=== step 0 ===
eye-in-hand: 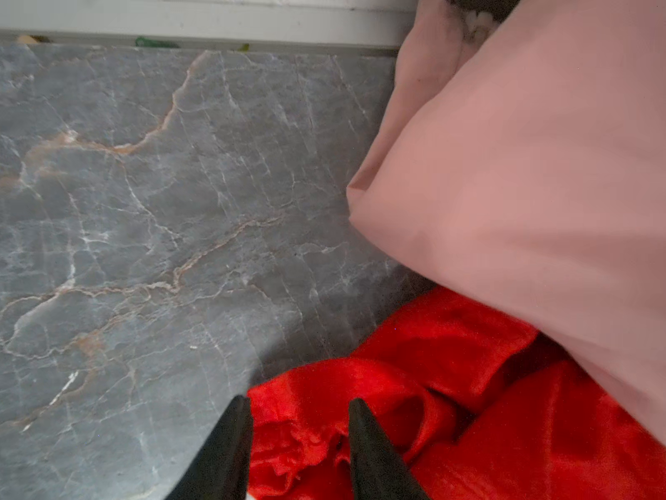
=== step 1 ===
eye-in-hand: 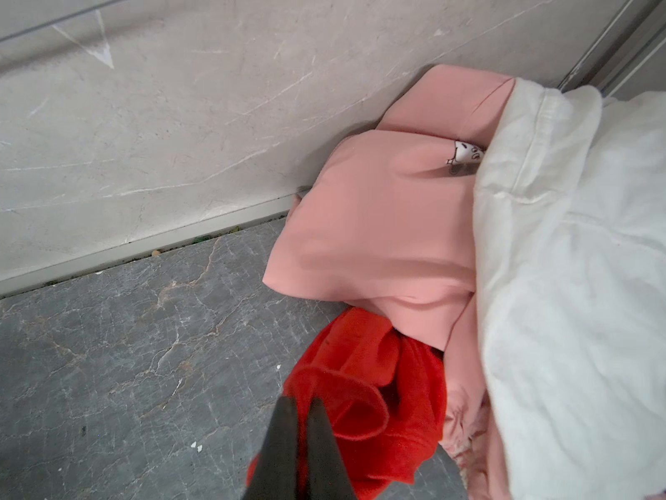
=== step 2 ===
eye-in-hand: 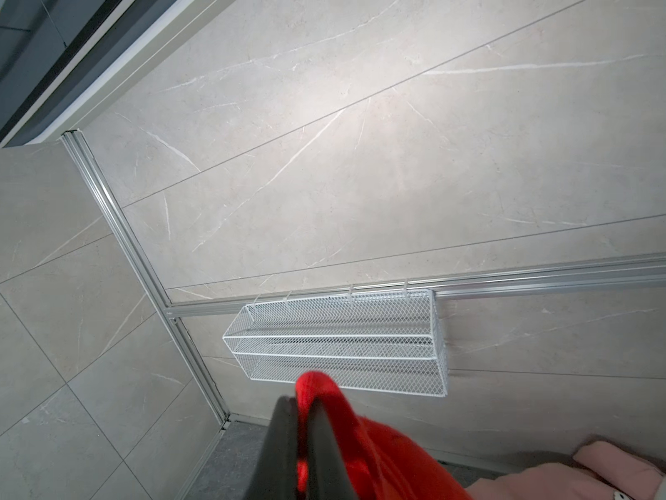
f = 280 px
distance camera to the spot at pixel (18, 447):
51 cm.
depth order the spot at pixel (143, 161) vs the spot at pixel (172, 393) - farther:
The spot at pixel (172, 393).
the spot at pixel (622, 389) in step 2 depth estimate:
51 cm.
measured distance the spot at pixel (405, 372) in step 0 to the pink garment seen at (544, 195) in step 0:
8 cm.
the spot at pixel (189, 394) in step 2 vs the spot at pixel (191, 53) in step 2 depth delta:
39 cm.
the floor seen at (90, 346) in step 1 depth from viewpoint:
30 cm.
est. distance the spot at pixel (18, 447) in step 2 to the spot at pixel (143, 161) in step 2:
63 cm.
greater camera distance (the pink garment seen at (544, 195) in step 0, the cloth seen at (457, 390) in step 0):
The cloth.
